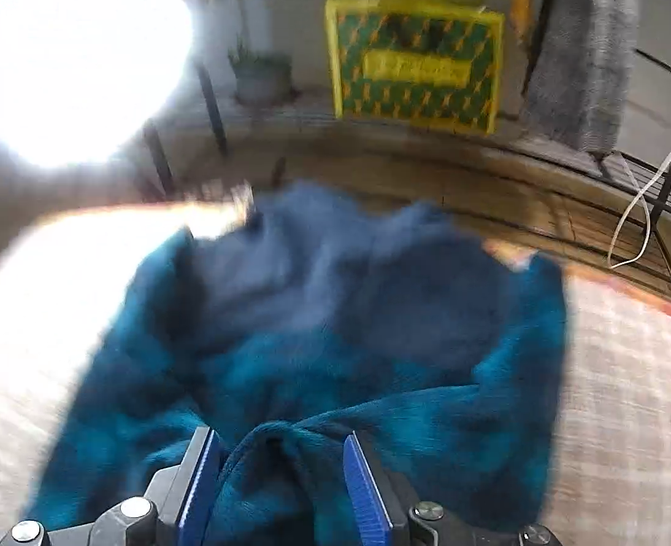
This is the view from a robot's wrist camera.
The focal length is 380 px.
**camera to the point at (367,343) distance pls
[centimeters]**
The point at (367,343) sits about 25.0 cm away.

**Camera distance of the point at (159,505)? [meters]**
I'd estimate 0.065 m.

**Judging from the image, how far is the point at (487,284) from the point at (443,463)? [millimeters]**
About 165 mm.

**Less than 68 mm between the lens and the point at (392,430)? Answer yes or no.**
no

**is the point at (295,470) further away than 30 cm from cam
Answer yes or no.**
no

